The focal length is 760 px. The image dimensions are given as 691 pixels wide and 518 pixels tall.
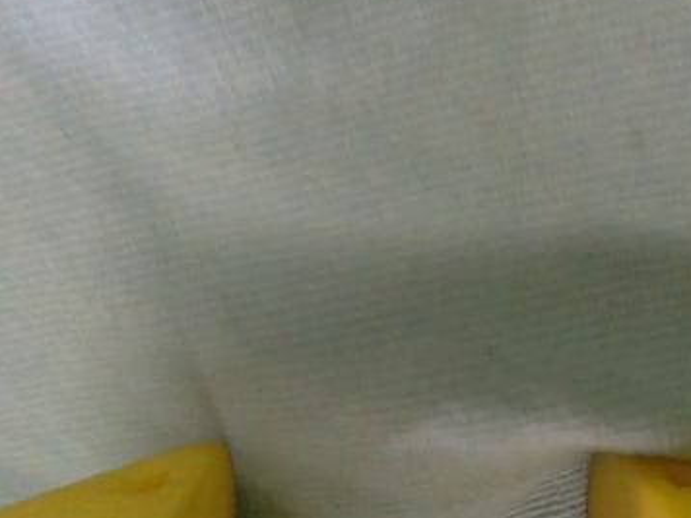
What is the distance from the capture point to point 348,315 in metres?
0.084

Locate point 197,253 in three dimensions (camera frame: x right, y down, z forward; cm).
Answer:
(-1.6, -0.1, 8.6)

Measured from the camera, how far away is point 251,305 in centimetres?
8.6

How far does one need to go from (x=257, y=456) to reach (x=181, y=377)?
1.3 cm

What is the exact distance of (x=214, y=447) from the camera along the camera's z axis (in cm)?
9.1

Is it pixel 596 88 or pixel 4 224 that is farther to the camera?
pixel 4 224

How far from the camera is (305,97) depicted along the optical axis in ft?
0.257

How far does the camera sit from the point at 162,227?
87 mm

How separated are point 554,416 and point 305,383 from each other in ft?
0.091

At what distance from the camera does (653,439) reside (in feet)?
0.252

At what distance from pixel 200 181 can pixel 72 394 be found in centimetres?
3.6

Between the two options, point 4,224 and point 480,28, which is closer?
point 480,28

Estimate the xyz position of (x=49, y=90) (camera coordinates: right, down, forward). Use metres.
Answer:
(-0.032, -0.019, 0.084)

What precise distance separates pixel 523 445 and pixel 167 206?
47 mm

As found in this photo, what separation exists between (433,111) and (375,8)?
0.47 inches

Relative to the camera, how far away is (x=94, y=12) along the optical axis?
77mm

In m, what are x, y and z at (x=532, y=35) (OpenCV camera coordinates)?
(0.018, -0.022, 0.072)

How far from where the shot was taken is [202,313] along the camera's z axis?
0.088 metres

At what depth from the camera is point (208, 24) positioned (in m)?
0.076

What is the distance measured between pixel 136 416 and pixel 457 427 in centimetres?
4.2
